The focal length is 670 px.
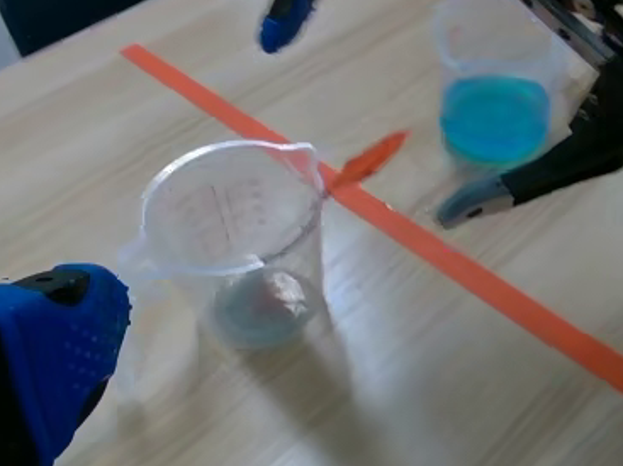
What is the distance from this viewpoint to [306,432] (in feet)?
1.12

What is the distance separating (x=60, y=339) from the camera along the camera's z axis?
95 mm

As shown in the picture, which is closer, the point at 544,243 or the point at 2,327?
the point at 2,327

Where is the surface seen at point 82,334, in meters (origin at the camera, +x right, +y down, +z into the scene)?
(-0.034, 0.015, 0.100)

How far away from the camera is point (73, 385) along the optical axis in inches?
3.91

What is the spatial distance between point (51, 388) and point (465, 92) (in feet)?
1.24

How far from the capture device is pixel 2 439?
0.09m

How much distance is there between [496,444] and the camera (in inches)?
12.72

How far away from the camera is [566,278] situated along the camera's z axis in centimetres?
38.7

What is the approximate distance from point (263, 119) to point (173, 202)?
183mm

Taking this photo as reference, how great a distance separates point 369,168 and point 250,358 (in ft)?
0.56

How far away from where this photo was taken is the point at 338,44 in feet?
1.95

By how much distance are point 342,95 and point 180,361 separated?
26.3 cm

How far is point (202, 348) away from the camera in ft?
1.27

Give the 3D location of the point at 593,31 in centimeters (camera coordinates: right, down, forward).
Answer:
(11.8, -8.5, 27.7)

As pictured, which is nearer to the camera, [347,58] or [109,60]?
[347,58]

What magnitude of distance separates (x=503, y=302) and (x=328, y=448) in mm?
132

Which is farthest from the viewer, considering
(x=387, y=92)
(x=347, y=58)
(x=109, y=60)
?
(x=109, y=60)

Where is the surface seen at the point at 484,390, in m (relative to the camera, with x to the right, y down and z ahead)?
(0.091, 0.083, 0.344)

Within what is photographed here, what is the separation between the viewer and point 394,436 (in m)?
0.33

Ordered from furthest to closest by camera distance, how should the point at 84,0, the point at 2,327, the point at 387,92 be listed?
the point at 84,0 > the point at 387,92 > the point at 2,327

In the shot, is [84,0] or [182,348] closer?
[182,348]

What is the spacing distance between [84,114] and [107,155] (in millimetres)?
65
